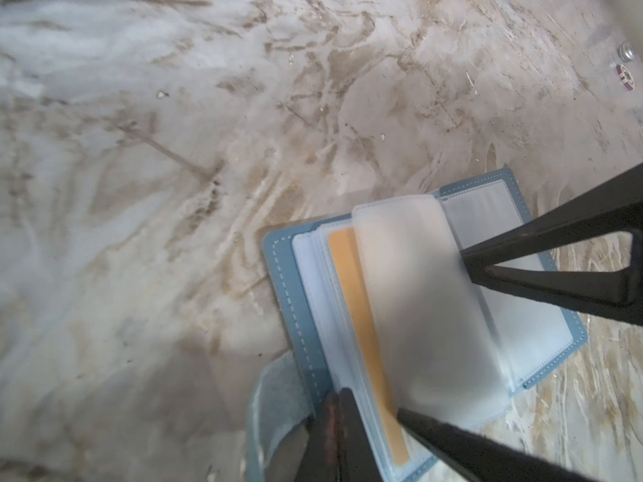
Point (232, 259) has a depth from the camera of 0.10 m.
Point (397, 77) is at a depth of 0.16 m.
In the comparison between point (116, 57) and point (382, 31), the closer to the camera is point (116, 57).
When point (597, 106) and point (359, 372) are compared by distance to the camera, the closer is point (359, 372).
